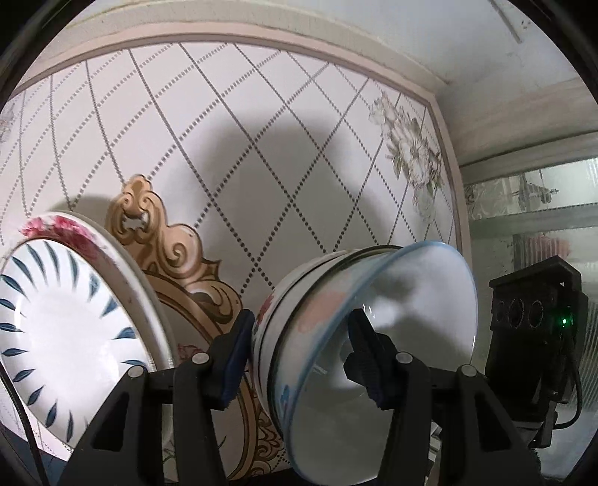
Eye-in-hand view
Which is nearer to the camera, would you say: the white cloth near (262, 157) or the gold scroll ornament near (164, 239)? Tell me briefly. The gold scroll ornament is nearer the lens.
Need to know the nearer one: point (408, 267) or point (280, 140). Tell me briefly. Point (408, 267).
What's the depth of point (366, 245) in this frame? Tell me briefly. Approximately 0.232 meters.
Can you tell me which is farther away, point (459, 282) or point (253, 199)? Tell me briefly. Point (253, 199) is the more distant one.
